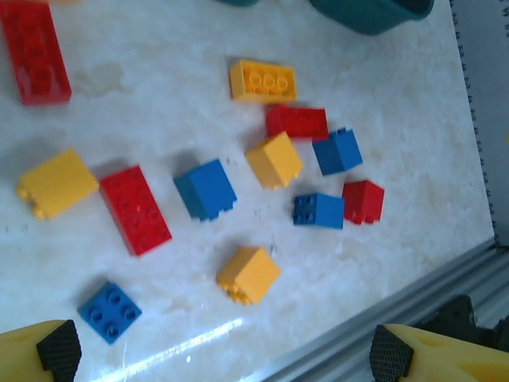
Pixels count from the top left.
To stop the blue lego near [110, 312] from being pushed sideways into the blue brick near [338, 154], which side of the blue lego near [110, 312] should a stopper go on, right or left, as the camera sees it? right
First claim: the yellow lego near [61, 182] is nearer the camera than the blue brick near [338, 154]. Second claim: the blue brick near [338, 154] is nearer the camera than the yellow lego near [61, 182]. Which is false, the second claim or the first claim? the second claim
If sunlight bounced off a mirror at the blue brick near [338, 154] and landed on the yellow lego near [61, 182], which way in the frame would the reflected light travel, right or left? left
